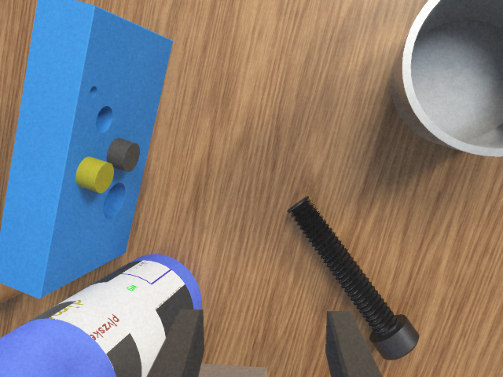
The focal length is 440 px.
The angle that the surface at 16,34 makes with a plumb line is 90 degrees.
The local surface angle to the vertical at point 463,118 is 90 degrees.
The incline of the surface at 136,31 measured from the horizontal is 90 degrees.
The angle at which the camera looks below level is 74 degrees.
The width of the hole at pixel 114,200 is 2 centimetres.
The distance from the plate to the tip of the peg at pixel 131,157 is 1 centimetre.
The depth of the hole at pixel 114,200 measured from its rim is 1 centimetre.
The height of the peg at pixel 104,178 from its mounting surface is 1 centimetre.
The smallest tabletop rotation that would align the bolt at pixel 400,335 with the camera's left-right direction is 53 degrees.
